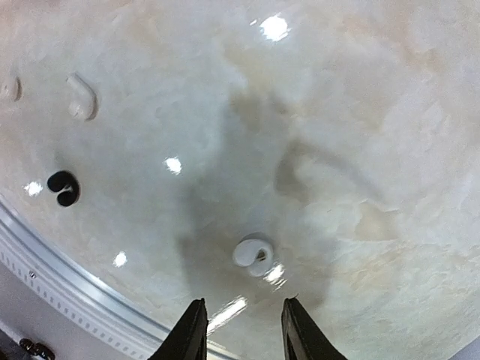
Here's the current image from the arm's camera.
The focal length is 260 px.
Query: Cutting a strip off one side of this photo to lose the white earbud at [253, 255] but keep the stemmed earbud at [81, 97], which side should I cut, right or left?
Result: right
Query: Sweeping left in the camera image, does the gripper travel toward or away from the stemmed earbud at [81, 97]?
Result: toward
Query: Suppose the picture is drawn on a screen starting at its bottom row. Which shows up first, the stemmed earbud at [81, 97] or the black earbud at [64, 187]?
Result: the black earbud
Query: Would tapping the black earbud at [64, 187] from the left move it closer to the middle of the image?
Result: yes
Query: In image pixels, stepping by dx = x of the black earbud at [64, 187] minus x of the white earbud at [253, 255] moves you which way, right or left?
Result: left
